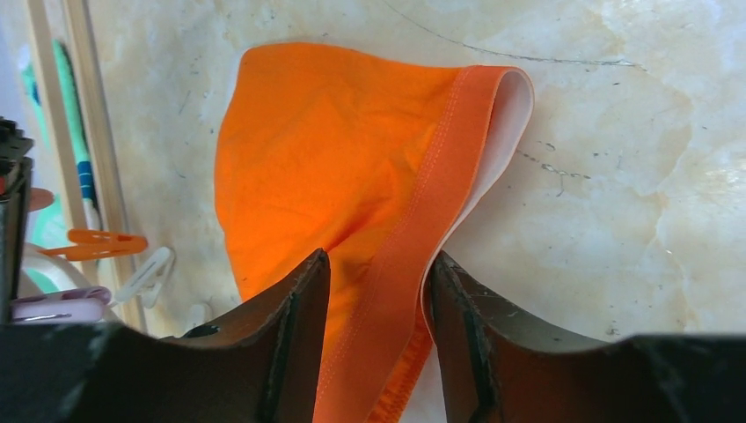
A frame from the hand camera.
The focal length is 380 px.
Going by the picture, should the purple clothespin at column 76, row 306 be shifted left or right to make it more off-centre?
left
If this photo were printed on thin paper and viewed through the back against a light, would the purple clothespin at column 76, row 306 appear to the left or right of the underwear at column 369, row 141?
right
